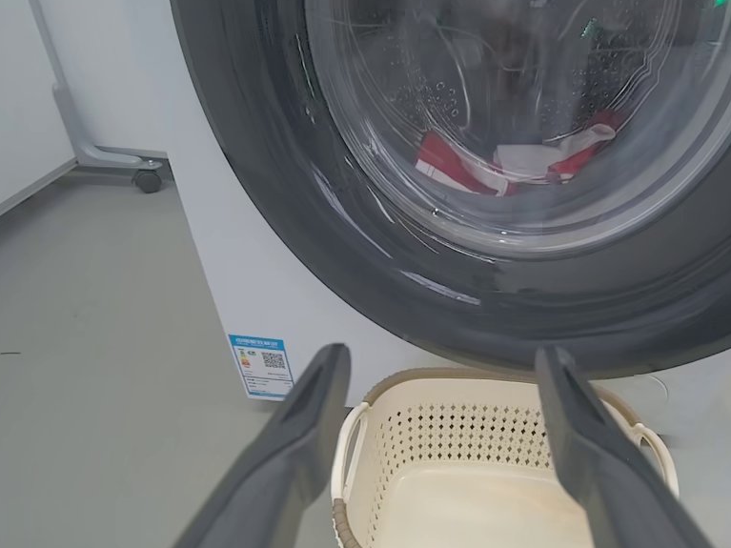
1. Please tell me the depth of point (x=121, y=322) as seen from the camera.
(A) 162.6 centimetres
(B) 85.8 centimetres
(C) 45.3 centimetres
B
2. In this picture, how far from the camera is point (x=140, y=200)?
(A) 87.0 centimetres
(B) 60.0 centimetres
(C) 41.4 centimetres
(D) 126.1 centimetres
D
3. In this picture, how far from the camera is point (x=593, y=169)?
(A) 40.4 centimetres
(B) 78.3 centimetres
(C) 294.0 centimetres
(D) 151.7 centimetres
A
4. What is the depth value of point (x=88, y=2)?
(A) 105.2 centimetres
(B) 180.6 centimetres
A
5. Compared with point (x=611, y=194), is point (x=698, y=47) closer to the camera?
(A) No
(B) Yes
B
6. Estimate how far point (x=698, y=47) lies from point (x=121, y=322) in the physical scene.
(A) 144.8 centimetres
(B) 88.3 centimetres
B
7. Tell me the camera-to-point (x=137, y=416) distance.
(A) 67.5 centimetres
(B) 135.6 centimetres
A
